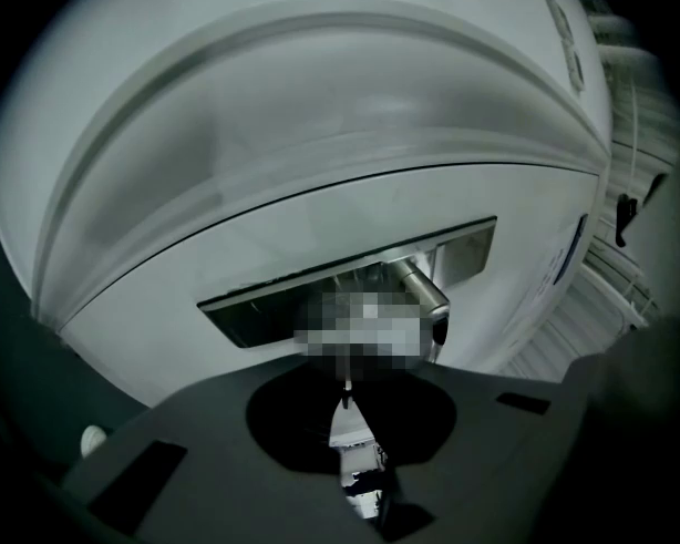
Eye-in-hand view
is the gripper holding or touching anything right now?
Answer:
it seems to be at a metal lever-like part on a white panel, but the blurred-out patch makes it hard to tell if it's touching.
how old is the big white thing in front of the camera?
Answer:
can't tell from a photo
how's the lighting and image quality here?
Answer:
dim, with dark corners and a pixelated patch near the middle
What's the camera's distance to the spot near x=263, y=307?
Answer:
That's 13.3 centimeters.
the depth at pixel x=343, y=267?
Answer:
I'd estimate 13.1 centimeters.
